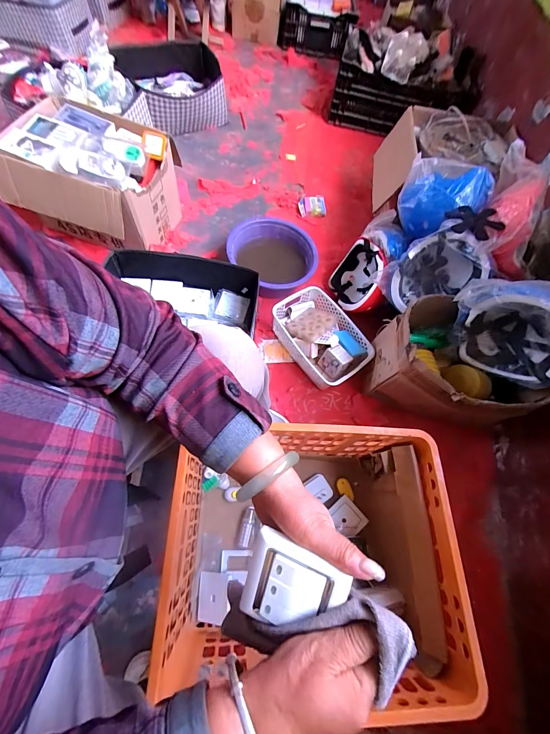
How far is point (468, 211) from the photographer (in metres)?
0.74

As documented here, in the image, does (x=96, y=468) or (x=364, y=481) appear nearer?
(x=96, y=468)

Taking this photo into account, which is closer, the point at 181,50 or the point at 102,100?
the point at 102,100

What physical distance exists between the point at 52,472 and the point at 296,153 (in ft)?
5.36

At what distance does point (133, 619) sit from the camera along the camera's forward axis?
629mm

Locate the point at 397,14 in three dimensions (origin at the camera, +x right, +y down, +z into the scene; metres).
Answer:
(0.640, -1.850, 1.585)

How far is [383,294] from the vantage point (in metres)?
0.88

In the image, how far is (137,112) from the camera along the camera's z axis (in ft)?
3.99

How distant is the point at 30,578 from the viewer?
0.20m

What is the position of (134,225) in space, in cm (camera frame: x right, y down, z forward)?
(-42.3, -42.5, 88.8)

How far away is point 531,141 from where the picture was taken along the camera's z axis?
96.2cm

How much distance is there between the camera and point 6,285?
164 mm

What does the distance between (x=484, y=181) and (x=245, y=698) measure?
40.15 inches

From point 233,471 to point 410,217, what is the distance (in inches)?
33.16

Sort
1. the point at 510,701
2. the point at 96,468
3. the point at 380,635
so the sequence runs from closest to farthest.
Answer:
the point at 380,635 < the point at 96,468 < the point at 510,701

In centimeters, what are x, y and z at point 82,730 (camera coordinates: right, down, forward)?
(-15.0, 28.3, 22.8)

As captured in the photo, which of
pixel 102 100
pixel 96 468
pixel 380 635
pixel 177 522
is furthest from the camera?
pixel 102 100

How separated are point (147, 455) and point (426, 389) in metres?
0.61

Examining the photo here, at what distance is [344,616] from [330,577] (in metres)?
0.03

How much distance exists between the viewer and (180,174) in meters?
1.24

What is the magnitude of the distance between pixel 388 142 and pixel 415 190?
47.8cm

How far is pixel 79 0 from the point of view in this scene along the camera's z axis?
5.719 ft

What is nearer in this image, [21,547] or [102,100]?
[21,547]
